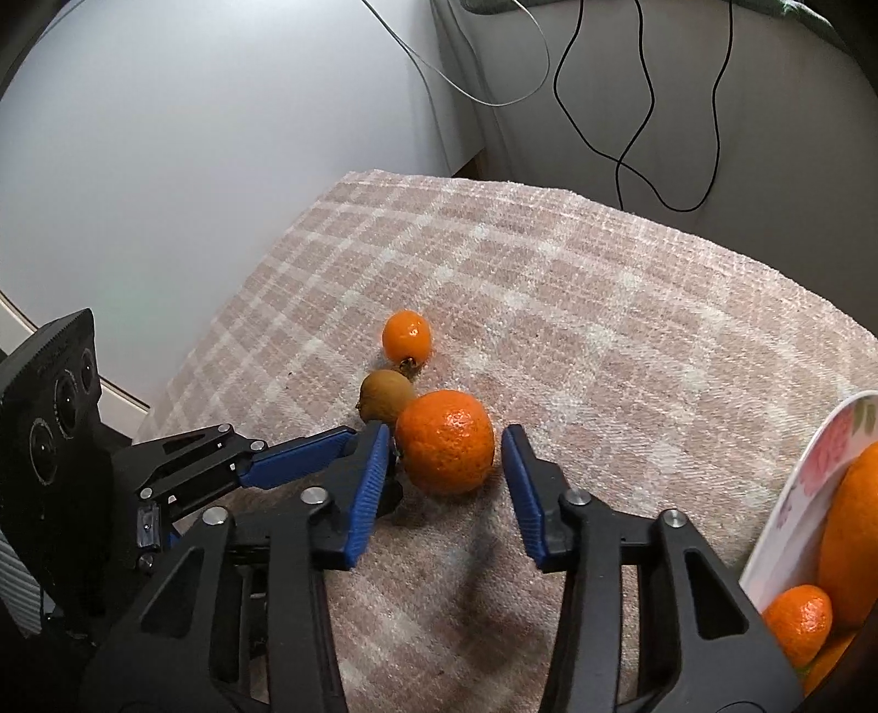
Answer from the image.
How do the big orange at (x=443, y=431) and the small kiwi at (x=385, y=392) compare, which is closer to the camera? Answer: the big orange
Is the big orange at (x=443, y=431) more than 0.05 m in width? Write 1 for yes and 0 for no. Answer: 0
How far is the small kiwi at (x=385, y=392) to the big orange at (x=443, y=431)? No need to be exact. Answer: about 4 cm
